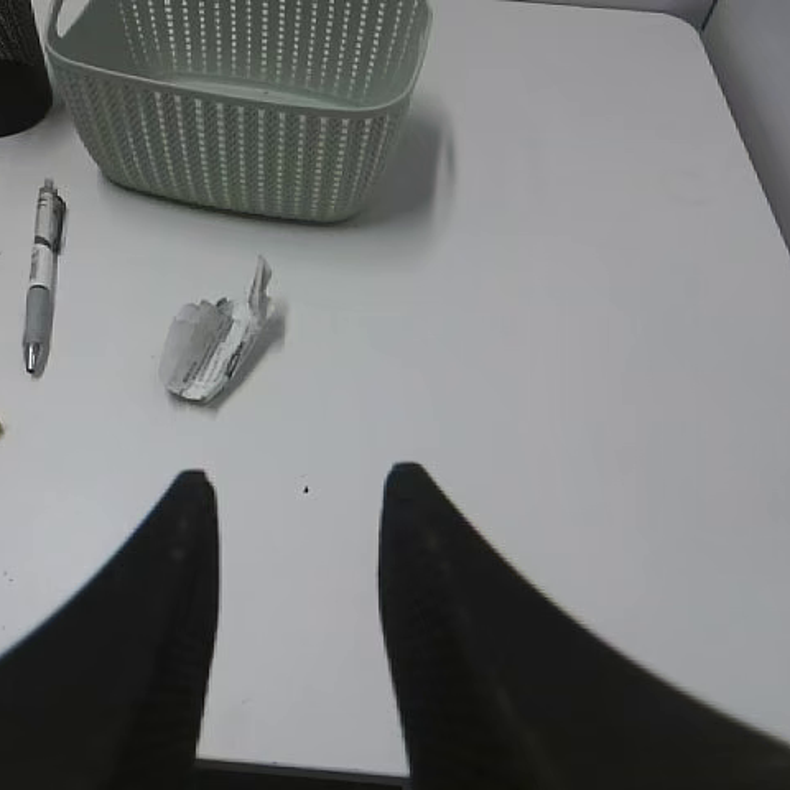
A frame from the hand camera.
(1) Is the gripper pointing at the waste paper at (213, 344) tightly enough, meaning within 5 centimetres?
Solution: No.
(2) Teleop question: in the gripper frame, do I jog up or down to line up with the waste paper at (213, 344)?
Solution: Down.
